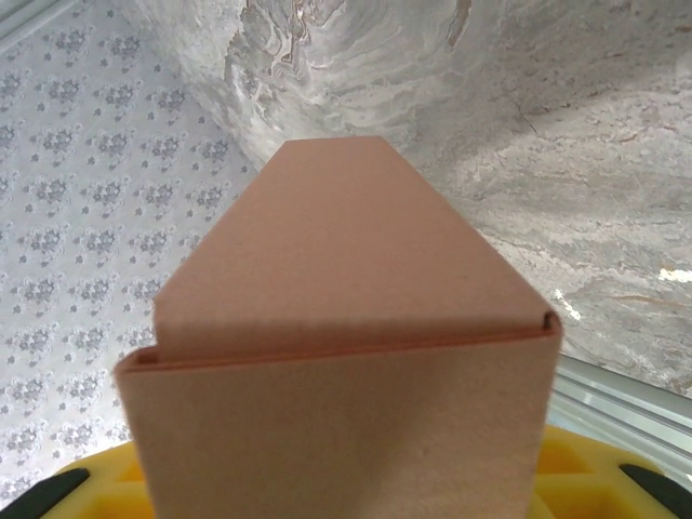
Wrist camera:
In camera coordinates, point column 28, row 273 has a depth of 0.715 m.
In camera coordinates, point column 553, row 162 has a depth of 0.154 m.
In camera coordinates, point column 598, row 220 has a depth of 0.157 m.
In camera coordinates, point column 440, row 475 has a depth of 0.052 m.
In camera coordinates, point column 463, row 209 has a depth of 0.238 m.
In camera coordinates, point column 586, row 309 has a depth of 0.210 m.
